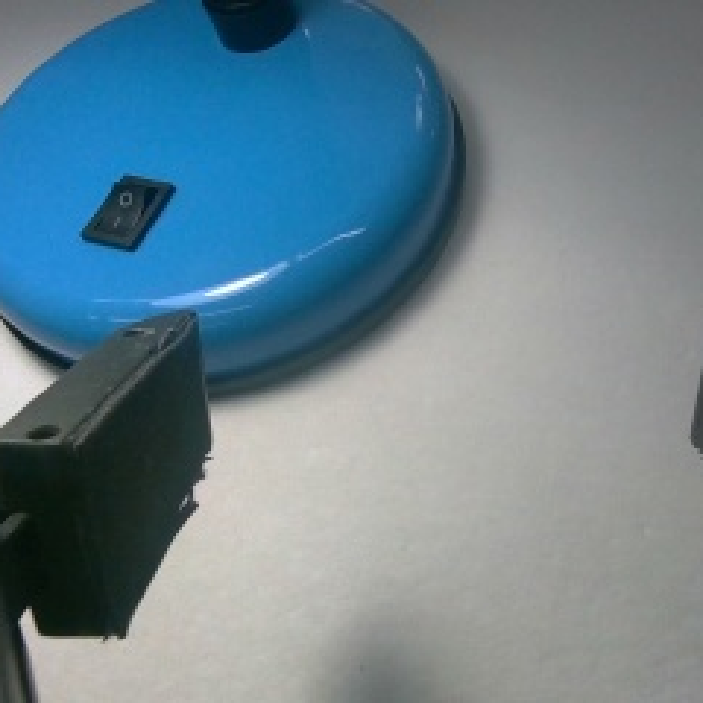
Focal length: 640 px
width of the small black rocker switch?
2.0cm
